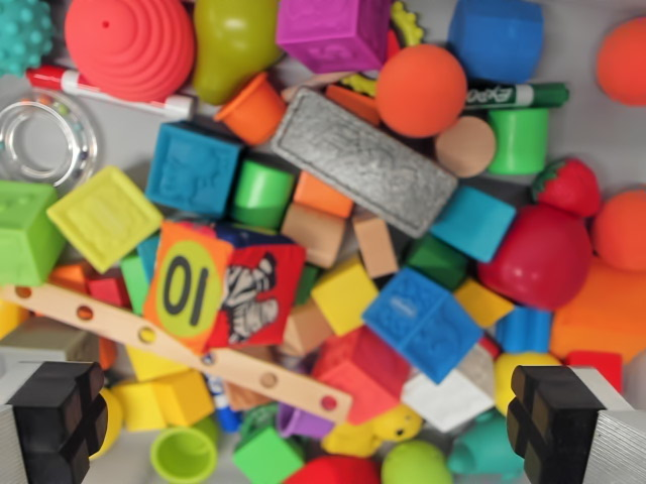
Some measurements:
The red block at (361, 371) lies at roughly 38.2 cm from the camera.
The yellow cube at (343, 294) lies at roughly 39.4 cm from the camera.
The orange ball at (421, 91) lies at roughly 32.7 cm from the camera.
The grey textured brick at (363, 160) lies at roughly 35.3 cm from the camera.
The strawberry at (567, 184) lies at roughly 38.0 cm from the camera.
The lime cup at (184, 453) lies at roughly 46.5 cm from the camera.
